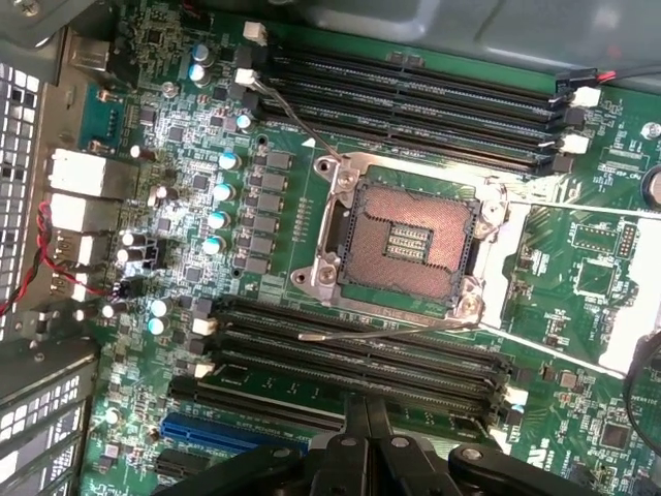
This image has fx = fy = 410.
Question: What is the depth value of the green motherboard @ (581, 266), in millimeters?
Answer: 195 mm

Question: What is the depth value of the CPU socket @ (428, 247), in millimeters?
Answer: 197 mm

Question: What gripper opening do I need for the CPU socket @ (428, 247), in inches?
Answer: 3.4 in

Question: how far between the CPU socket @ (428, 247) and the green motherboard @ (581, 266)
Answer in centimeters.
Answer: 7.5 cm

